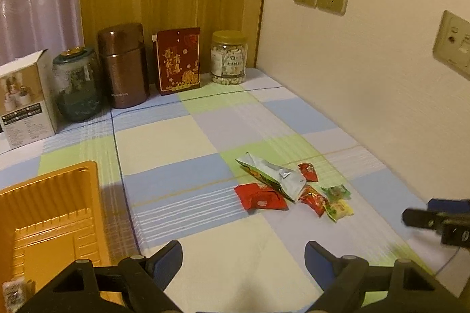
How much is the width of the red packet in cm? approx. 3.2cm
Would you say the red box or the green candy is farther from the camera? the red box
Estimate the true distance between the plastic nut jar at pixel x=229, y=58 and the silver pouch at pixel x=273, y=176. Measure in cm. approx. 39.0cm
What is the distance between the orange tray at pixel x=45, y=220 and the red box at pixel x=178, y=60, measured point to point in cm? approx. 45.4cm
